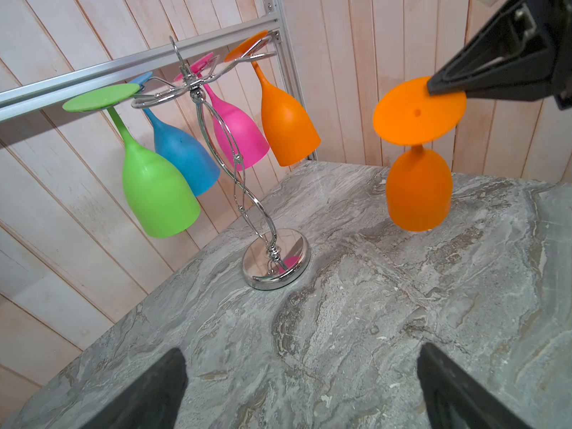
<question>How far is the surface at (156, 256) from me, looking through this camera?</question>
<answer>58.0 centimetres.</answer>
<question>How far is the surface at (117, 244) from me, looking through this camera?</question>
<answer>52.4 centimetres.</answer>
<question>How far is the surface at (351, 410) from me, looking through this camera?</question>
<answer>27.0 centimetres.</answer>
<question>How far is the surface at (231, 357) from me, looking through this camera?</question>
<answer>37.0 centimetres.</answer>
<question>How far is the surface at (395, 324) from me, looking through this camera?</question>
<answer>32.6 centimetres.</answer>
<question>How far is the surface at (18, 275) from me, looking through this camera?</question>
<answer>43.2 centimetres.</answer>
